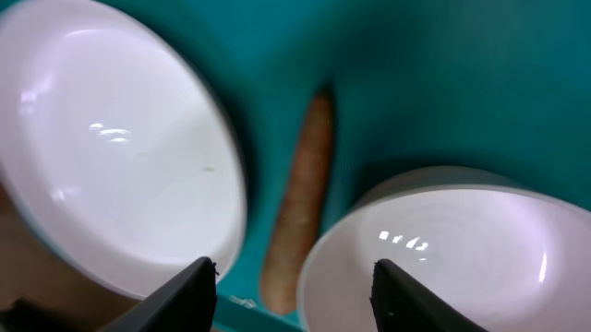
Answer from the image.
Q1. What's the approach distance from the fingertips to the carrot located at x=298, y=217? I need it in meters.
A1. Approx. 0.049 m

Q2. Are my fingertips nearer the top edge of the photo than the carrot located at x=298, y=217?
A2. No

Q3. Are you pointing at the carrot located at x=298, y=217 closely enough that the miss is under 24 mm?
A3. Yes

